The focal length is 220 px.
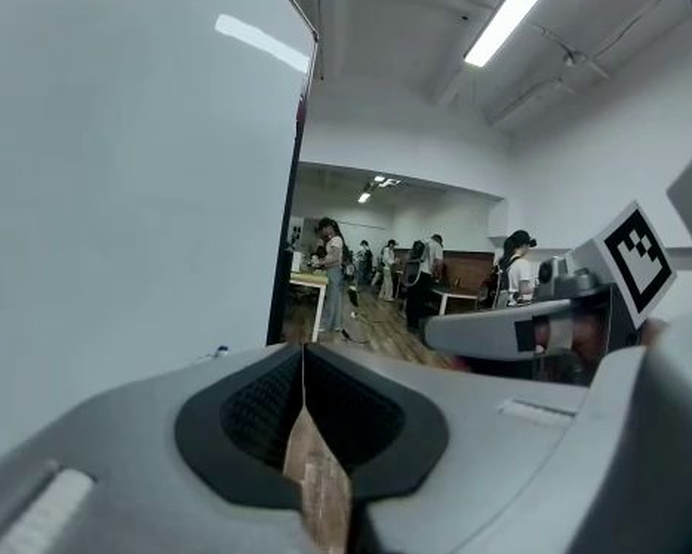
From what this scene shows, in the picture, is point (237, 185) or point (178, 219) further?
point (237, 185)

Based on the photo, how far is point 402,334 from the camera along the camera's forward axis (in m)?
3.630

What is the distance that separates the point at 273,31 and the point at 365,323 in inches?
149.80

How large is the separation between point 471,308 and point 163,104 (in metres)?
4.194

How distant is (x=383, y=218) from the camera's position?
4.386 meters

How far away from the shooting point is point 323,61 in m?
1.893

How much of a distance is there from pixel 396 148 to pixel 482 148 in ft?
4.275

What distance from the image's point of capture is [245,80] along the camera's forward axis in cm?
23.7

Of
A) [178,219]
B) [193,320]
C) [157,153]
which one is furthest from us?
[193,320]

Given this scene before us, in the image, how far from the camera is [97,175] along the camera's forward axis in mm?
112

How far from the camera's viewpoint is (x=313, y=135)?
7.713 feet

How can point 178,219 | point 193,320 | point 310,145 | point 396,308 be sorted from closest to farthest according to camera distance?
point 178,219, point 193,320, point 310,145, point 396,308

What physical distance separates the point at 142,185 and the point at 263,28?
357mm

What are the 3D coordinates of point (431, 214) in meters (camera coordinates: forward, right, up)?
(4.397, 1.780, 1.224)

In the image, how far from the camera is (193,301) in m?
0.265

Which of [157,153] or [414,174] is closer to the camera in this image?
[157,153]

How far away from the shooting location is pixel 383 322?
4.044 meters

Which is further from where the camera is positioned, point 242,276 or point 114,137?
point 242,276

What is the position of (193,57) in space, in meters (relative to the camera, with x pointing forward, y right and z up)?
(0.149, -0.180, 0.269)

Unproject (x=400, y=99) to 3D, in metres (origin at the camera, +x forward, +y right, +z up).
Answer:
(2.377, 0.826, 2.257)

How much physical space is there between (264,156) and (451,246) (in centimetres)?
420.8

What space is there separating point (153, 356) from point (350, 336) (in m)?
3.055

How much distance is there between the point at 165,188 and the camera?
7.34 inches
